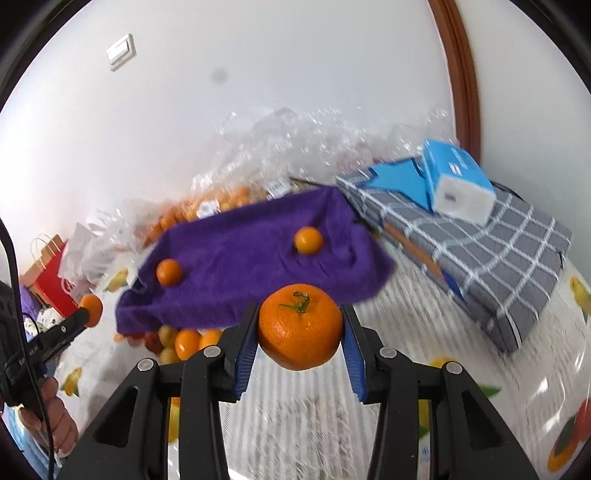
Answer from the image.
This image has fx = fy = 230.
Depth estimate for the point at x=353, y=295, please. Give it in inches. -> Depth: 8.1 inches.
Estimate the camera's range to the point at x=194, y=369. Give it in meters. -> I'd estimate 0.064 meters.
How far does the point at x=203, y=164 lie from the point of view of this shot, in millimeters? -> Depth: 477 millimeters.
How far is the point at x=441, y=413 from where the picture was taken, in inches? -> Close to 1.9 inches.
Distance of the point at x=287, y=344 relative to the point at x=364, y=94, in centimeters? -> My estimate is 52.2 centimeters.
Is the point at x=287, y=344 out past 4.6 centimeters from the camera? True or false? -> true
